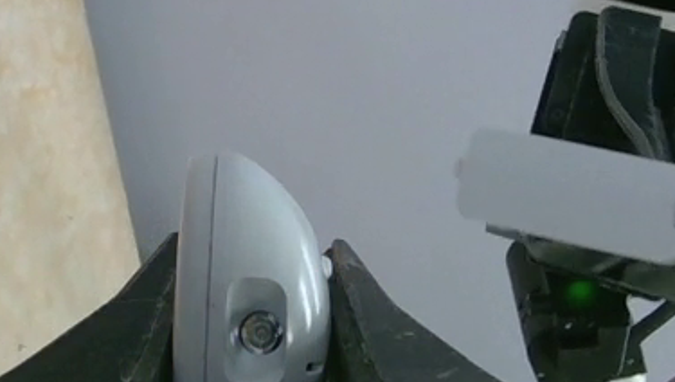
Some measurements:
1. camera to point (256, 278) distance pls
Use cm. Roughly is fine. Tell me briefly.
The estimated depth of point (256, 278) from the camera is 9 cm.
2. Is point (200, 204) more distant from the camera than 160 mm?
Nope
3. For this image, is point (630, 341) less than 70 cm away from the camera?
Yep
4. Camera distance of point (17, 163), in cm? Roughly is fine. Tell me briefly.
From the lens, point (17, 163) is about 57 cm away.
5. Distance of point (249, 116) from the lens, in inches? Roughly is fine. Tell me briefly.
The range from the camera to point (249, 116) is 33 in.
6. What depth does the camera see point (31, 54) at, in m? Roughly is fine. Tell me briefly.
From where the picture was taken, point (31, 54) is about 0.61 m away.
